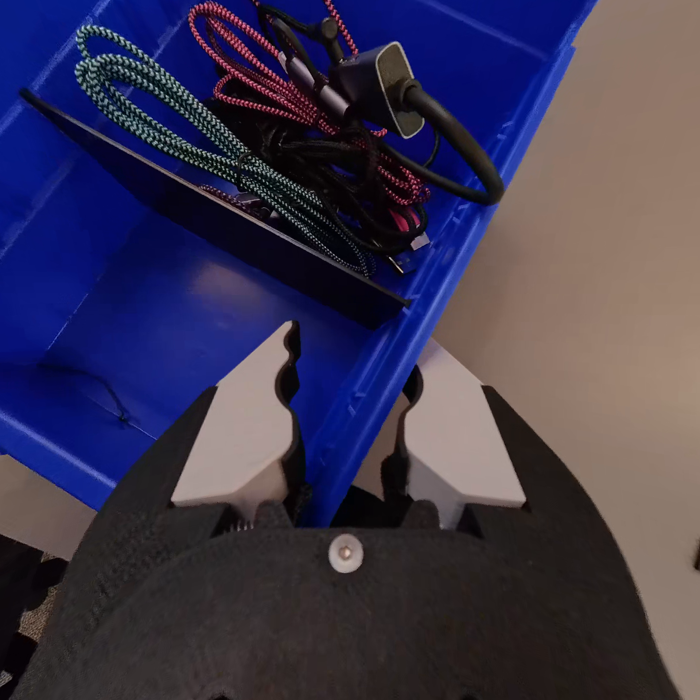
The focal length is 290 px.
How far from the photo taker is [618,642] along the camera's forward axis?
4.3 centimetres

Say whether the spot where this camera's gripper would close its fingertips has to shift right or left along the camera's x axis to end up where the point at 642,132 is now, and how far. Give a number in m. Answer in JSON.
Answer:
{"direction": "right", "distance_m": 0.218}

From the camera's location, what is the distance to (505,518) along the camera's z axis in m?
0.058

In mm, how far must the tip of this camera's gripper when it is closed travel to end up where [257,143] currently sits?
112

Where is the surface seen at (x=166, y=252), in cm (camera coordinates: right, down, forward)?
(-12.0, -6.3, 19.2)

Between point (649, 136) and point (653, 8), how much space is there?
0.378ft

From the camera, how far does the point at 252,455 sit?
0.229ft

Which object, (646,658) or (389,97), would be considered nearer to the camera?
(646,658)

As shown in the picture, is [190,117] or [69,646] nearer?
[69,646]

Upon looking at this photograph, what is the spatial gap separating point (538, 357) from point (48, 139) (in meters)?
0.289

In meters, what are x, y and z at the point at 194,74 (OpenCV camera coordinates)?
(-0.092, -0.162, 0.173)

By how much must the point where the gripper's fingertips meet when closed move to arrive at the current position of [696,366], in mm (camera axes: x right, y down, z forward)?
(228, 26, 42)

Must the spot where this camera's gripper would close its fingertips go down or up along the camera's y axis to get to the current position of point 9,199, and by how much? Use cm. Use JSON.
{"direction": "up", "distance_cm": 5.3}

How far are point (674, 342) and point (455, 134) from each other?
8.66 inches

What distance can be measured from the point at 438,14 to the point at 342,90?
0.246 ft

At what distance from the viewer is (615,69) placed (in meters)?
0.226

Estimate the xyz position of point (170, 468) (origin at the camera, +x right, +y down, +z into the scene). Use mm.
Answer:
(-41, 27, 67)

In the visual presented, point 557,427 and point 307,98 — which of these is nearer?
point 307,98

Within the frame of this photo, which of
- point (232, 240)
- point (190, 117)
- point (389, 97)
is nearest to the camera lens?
point (389, 97)

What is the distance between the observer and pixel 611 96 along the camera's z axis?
0.732ft

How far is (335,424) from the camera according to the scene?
13.4 centimetres

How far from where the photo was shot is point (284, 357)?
10.3 cm

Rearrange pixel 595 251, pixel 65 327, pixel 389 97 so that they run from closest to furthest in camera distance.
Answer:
pixel 389 97 → pixel 65 327 → pixel 595 251

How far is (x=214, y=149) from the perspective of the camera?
0.208 m

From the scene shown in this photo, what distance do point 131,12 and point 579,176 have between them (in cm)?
28.2

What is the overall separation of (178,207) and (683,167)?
34.4cm

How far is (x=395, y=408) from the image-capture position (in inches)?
7.44
